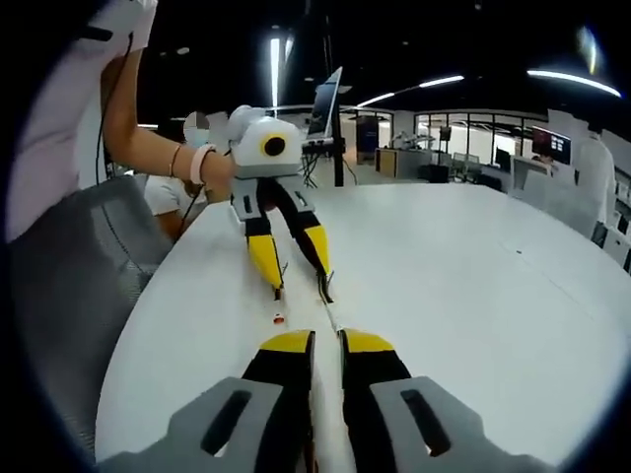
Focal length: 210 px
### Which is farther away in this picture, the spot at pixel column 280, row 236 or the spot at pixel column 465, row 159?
the spot at pixel column 465, row 159

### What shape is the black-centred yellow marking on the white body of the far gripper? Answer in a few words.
A round ring

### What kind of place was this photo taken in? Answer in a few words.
An open-plan office or lab

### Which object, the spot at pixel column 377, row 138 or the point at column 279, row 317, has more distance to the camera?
the spot at pixel column 377, row 138

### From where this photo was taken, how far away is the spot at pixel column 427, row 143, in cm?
449.3 centimetres

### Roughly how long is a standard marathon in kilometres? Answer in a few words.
About 42 kilometres

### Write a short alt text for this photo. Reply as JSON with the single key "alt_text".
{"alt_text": "Wide-angle view of two grippers with yellow and black fingers facing each other over a white table in an office, with a person's arm beside the far one."}

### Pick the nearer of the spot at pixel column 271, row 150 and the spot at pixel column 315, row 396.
the spot at pixel column 315, row 396

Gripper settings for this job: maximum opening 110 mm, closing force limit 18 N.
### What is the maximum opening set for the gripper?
The maximum opening is set to 110 mm.

